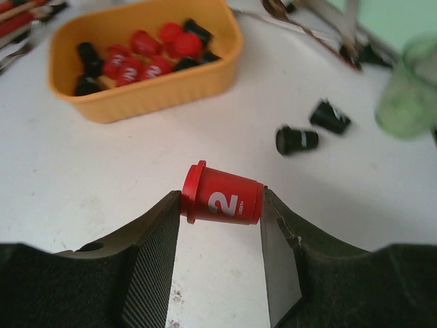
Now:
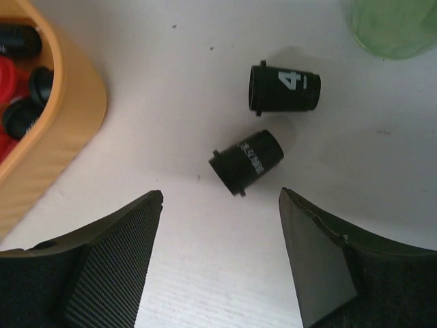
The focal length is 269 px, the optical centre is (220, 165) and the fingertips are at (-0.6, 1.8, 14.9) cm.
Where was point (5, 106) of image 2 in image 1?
[182, 56]
